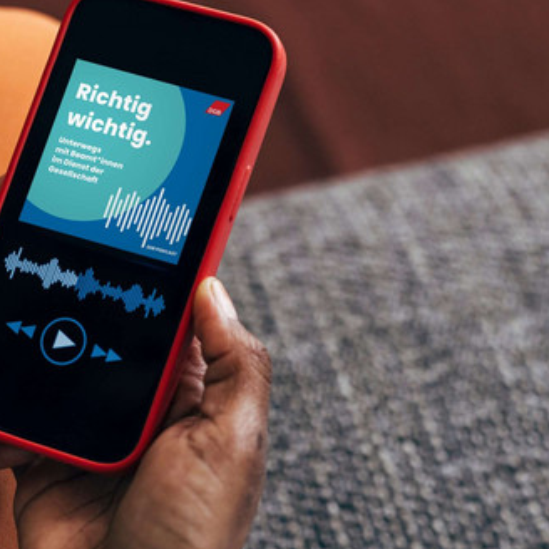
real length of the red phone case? 0.142 m
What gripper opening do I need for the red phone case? 0.068 m
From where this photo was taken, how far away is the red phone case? 0.461 m
